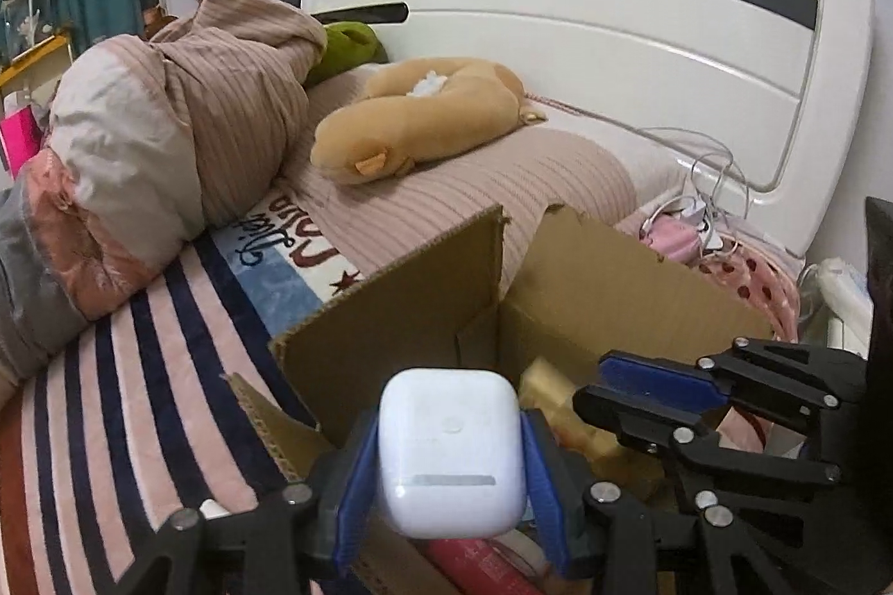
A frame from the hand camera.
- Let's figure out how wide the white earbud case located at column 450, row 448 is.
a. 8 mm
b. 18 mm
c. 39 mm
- c.
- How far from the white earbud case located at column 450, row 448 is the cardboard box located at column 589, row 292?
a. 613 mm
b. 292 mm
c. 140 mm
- c.
